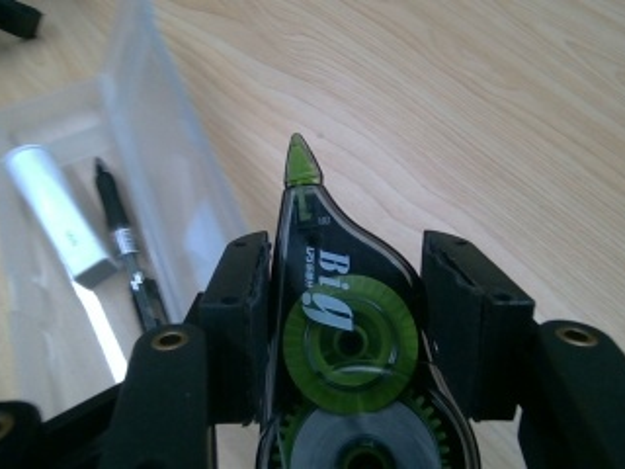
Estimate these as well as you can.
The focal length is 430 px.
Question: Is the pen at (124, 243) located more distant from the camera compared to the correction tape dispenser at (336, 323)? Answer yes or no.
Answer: Yes

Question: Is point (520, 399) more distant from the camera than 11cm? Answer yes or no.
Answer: No

